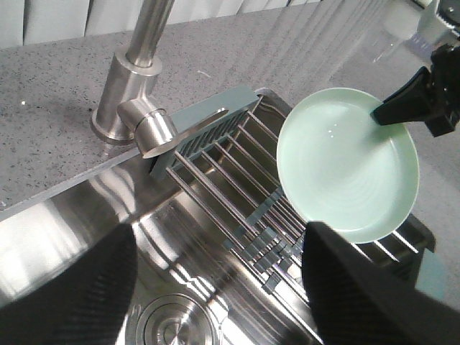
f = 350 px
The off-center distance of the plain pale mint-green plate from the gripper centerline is 0.16 m to the right.
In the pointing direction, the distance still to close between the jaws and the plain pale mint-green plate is 0.30 m.
